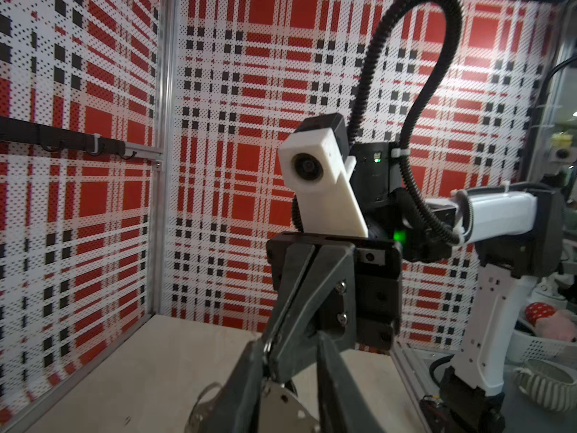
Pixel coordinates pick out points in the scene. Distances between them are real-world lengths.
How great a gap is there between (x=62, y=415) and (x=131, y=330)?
259 millimetres

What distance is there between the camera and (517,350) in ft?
2.336

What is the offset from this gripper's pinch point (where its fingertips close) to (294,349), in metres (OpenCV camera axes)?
(0.003, 0.013, 0.029)

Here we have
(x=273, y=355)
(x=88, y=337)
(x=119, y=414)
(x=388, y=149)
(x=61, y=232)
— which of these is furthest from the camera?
(x=88, y=337)

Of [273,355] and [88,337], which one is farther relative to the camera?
[88,337]

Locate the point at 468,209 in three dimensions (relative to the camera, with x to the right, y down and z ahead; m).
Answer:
(0.223, -0.008, 0.300)

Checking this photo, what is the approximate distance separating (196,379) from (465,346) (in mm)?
534

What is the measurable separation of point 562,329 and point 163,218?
48.67 inches

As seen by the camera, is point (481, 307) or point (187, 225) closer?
point (481, 307)

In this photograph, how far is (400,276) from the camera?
0.542 feet

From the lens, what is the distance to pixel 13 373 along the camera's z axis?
0.439 meters

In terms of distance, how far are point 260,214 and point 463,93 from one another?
64.3 cm

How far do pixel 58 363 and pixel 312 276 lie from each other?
26.36 inches

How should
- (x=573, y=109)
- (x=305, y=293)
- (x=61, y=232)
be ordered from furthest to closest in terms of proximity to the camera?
(x=573, y=109) → (x=61, y=232) → (x=305, y=293)

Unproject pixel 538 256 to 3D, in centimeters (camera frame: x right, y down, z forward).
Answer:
(35.3, 5.3, 34.1)

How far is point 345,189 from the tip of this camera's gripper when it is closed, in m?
0.104

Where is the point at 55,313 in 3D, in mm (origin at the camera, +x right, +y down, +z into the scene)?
(-473, 183, 497)

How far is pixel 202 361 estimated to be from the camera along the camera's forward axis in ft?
1.930

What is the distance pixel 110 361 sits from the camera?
0.552 m

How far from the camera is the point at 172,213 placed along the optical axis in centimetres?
75.7

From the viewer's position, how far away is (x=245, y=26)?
2.185ft

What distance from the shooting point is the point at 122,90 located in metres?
0.558

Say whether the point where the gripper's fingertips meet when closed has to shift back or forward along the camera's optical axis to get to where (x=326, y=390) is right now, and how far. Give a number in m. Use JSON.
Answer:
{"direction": "back", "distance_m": 0.022}

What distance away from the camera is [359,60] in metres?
0.659

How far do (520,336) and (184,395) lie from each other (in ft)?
2.973

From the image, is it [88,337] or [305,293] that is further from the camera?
[88,337]

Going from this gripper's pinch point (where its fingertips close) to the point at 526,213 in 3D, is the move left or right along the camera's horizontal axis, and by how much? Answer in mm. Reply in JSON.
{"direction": "right", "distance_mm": 330}
